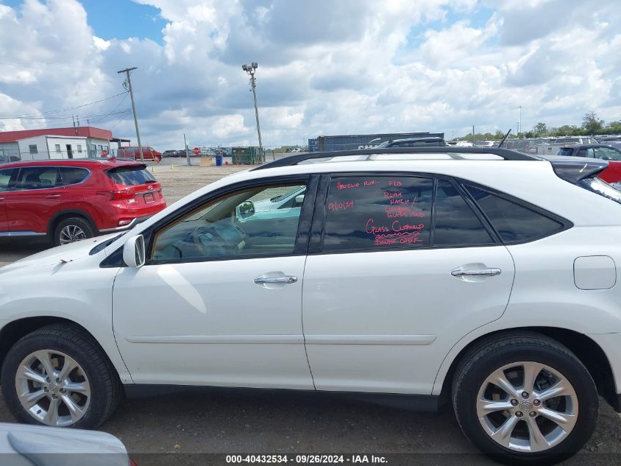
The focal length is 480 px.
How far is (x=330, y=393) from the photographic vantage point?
2789mm

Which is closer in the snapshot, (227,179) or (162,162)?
(227,179)

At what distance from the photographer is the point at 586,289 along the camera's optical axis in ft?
7.99

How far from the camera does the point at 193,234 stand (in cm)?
312

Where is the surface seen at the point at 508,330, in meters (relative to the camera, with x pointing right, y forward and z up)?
(1.06, 2.55, -0.52)

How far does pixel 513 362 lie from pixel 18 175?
8.65m

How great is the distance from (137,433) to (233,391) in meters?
0.78

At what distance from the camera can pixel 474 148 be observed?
3.30 metres

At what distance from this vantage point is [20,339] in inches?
118

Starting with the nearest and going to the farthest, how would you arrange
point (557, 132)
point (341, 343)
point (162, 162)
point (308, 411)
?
1. point (341, 343)
2. point (308, 411)
3. point (162, 162)
4. point (557, 132)

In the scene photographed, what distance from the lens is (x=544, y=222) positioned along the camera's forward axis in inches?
102

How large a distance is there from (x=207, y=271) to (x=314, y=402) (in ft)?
4.10

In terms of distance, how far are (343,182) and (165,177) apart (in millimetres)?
26516

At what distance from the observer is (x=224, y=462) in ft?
9.12

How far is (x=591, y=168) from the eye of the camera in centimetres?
277

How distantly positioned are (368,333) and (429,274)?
0.46m

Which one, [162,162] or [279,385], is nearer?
[279,385]

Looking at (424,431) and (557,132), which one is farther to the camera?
(557,132)

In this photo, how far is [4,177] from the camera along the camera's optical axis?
8.37m

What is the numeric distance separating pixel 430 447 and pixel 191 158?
52052 millimetres

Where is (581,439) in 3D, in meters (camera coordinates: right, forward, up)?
(1.45, 2.54, -1.10)

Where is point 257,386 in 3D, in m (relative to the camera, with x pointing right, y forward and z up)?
(-0.31, 2.82, -0.91)

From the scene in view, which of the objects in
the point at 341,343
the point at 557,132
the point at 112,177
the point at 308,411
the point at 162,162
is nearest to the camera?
the point at 341,343
